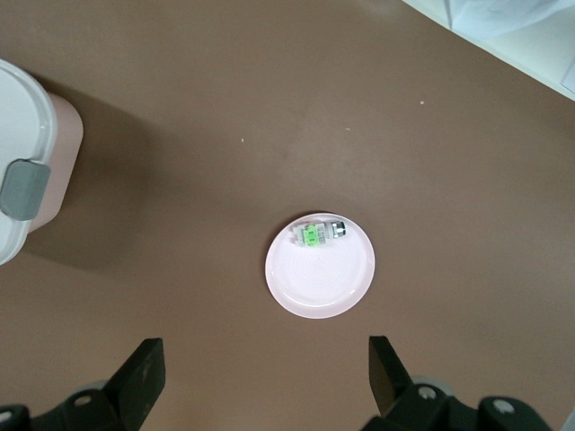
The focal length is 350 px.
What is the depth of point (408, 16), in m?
0.528
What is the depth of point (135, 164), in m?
0.527
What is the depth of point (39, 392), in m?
0.583
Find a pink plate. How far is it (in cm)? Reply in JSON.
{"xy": [321, 288], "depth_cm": 60.1}
